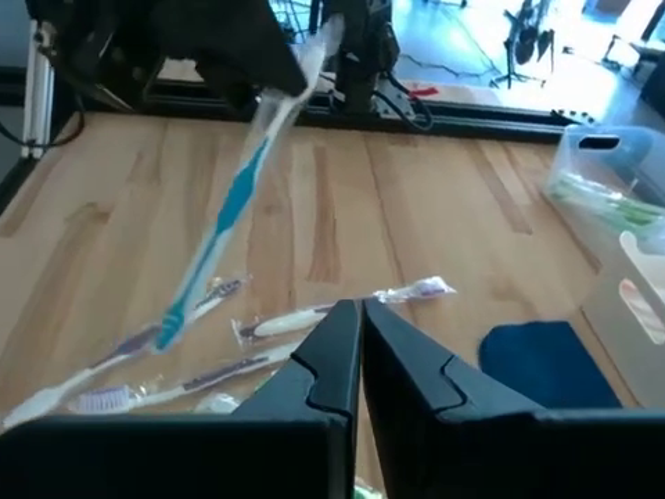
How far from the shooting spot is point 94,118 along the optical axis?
558mm

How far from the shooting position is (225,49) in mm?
225

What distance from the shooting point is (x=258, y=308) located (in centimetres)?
37.2

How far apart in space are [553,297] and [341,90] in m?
0.369

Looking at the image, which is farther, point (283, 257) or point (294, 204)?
point (294, 204)

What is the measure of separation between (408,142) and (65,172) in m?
0.416

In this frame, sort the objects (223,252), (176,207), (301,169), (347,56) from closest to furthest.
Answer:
(223,252)
(176,207)
(301,169)
(347,56)

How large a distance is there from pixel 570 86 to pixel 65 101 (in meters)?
3.477

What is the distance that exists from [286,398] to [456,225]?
454mm

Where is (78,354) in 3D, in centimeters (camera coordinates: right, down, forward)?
(-18.2, 7.5, 31.9)

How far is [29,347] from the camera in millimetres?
318

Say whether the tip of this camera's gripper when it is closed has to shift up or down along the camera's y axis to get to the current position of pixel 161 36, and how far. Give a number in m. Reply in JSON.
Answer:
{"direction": "up", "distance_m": 0.127}

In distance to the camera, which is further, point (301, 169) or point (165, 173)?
point (301, 169)

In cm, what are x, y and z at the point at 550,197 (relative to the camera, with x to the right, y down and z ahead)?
(26.5, -6.3, 54.9)

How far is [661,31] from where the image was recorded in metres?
3.415

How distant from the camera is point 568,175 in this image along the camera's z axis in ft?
1.701

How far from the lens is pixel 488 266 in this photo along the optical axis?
1.470 feet

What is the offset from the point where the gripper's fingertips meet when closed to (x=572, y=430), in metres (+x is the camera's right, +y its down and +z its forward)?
(0.009, -0.004, -0.075)

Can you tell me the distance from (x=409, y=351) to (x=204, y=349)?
0.942 feet

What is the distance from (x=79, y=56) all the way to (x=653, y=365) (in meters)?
0.427

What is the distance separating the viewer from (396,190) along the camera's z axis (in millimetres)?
524

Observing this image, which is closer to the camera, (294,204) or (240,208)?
(240,208)

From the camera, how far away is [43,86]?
491mm

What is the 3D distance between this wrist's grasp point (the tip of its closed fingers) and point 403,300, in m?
0.298

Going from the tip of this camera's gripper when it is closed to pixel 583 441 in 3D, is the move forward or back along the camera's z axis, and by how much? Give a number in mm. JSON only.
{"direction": "back", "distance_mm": 75}

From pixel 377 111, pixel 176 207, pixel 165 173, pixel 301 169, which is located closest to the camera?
pixel 176 207

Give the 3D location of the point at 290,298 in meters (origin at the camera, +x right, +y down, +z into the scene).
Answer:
(-0.036, 0.042, 0.385)
